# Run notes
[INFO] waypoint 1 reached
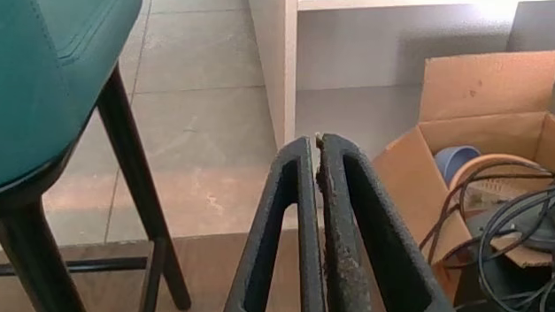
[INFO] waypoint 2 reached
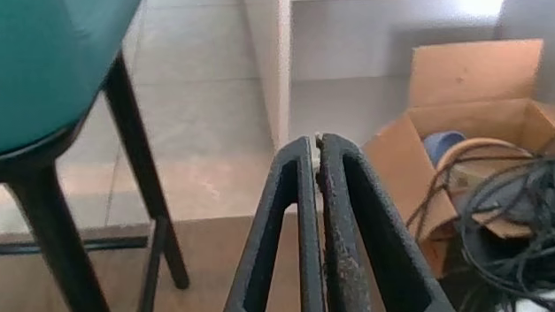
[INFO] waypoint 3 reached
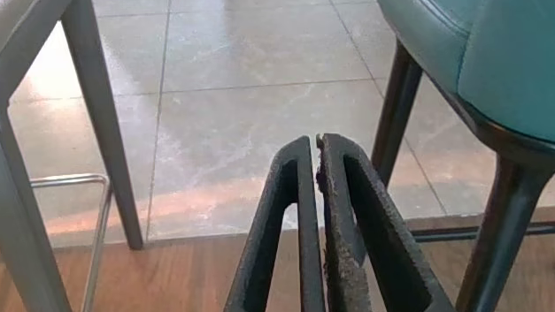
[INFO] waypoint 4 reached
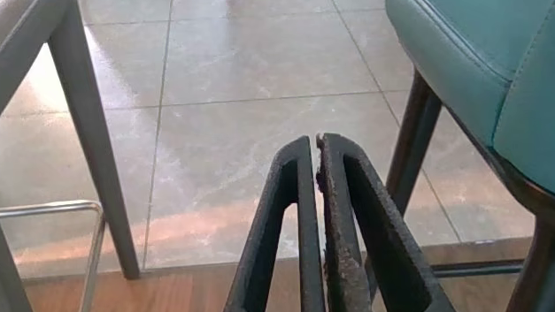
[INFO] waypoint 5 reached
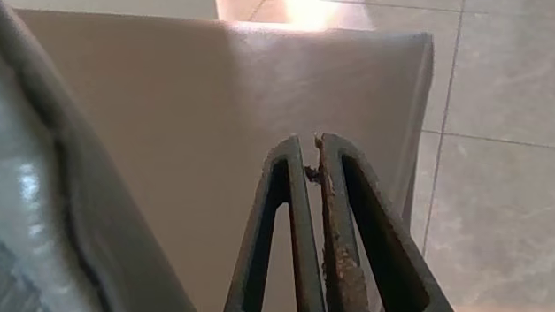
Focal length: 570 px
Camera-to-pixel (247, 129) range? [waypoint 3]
Roughly 147.4cm.
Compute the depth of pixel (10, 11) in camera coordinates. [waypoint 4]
It's roughly 57.0cm from the lens.
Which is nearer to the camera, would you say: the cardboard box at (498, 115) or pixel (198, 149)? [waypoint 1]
The closer one is the cardboard box at (498, 115).
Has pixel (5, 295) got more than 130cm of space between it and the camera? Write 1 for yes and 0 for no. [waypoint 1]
0
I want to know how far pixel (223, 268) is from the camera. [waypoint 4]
Roughly 108.6cm.
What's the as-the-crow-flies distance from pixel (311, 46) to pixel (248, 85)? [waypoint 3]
31.7cm
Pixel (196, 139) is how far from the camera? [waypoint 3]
Approximately 144.1cm.
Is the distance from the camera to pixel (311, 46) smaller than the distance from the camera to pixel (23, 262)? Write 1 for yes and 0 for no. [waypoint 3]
0
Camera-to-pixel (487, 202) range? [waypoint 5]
The depth is 111.2cm.
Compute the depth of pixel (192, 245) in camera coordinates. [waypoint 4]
About 113.2cm.
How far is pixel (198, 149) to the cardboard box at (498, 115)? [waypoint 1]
Looks like 67.6cm.
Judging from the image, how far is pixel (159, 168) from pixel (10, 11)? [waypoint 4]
It's about 79.2cm.
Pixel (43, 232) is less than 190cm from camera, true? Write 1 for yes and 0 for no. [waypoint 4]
1
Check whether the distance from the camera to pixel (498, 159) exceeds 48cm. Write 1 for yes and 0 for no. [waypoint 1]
1
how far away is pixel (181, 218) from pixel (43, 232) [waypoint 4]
They're about 28.3cm apart.
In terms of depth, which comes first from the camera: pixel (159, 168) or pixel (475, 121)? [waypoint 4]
Pixel (475, 121), by the look of it.
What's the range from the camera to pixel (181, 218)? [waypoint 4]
119.7cm or so.
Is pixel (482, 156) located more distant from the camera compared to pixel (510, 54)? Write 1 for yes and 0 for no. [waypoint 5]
0
